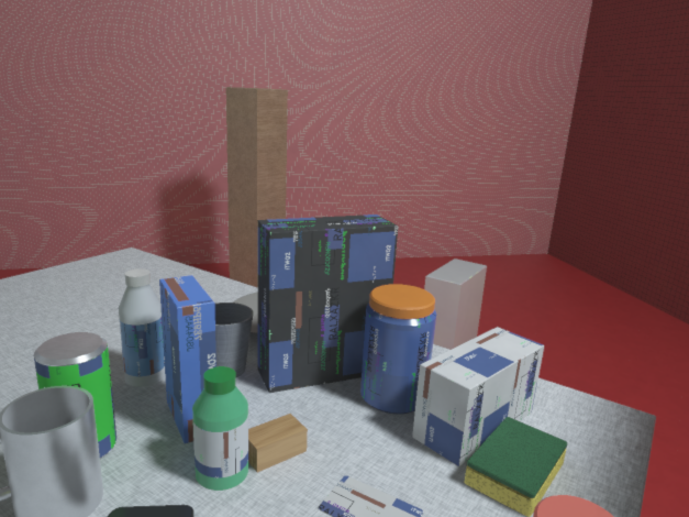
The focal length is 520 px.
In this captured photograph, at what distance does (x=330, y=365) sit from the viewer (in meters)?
0.688

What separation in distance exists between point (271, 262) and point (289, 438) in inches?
7.79

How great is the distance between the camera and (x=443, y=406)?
55.4cm

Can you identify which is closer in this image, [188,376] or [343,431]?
[188,376]

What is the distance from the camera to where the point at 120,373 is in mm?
691

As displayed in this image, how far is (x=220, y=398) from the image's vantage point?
483mm

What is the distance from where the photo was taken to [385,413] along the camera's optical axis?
2.099ft

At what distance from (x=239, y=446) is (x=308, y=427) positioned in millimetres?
123

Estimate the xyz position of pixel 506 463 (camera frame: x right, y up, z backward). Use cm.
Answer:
(16.0, -20.4, -52.1)

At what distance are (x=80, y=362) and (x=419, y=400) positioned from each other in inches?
13.79

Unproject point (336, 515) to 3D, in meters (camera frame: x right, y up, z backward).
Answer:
(-0.007, -0.237, -0.480)

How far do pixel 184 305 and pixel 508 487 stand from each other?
36.1cm

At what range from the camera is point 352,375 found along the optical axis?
0.707m

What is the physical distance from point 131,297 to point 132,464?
200mm

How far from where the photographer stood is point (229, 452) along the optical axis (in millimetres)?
492

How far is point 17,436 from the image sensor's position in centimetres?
41.2

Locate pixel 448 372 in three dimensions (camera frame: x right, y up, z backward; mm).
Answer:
(111, -121, -555)

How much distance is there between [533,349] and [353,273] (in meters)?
0.232

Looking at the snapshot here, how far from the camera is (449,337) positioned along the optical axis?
7.596 feet
